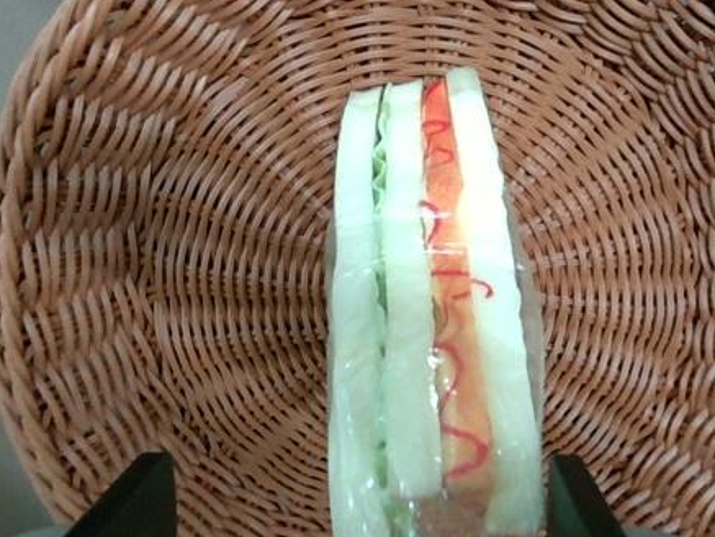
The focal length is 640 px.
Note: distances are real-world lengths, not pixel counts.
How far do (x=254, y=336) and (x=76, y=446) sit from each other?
7.2 cm

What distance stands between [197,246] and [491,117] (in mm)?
123

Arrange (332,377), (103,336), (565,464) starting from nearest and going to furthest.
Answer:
(565,464)
(332,377)
(103,336)

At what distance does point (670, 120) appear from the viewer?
223 millimetres

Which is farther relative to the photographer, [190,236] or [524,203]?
[190,236]

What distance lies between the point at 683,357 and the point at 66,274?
0.234 metres

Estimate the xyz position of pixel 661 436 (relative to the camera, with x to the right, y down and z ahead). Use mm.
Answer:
(120, 66, 241)

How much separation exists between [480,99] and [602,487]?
0.528 feet

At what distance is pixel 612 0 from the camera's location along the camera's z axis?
0.203 m

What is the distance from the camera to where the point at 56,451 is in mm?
230

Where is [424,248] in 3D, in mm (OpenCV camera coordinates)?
(18, -6, 172)

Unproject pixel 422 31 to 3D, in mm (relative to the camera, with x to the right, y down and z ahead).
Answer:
(24, -86, 228)

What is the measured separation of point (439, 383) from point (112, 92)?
150 millimetres

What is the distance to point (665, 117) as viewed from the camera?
224 mm

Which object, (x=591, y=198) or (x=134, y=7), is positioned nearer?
(x=134, y=7)

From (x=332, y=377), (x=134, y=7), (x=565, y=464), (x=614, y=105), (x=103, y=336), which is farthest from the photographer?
(x=103, y=336)

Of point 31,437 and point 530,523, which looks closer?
point 530,523

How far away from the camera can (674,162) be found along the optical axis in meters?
0.230

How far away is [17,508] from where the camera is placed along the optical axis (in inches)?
11.56

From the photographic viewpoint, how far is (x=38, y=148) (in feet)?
0.709

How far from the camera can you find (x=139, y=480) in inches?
5.39

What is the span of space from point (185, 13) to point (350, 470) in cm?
15.8

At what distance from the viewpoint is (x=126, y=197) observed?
246mm
